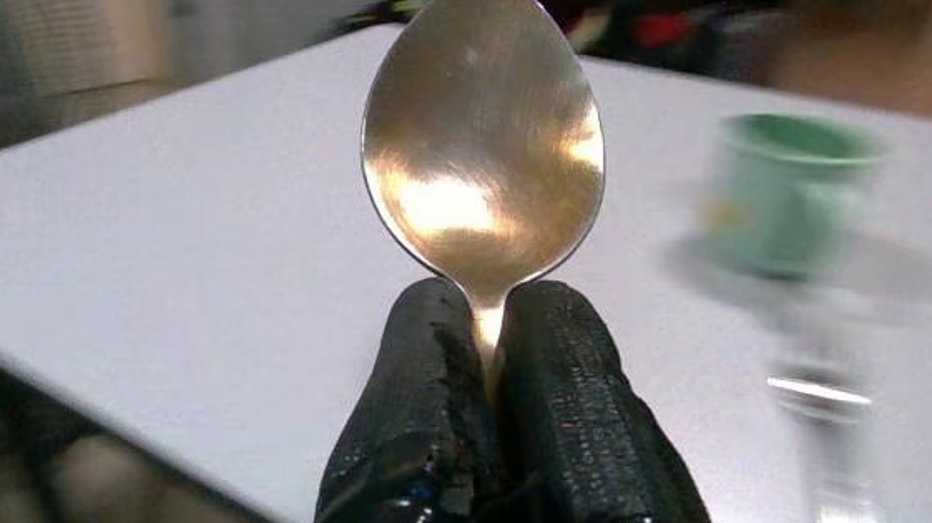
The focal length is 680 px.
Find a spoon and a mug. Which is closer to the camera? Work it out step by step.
Spoon: pixel (484, 138), depth ~ 11.9 cm
Mug: pixel (786, 196), depth ~ 36.0 cm
Compare the depths: 11.9 < 36.0
Closer: spoon
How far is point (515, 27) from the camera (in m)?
0.123
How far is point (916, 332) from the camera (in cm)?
35.4
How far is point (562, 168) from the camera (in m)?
0.119
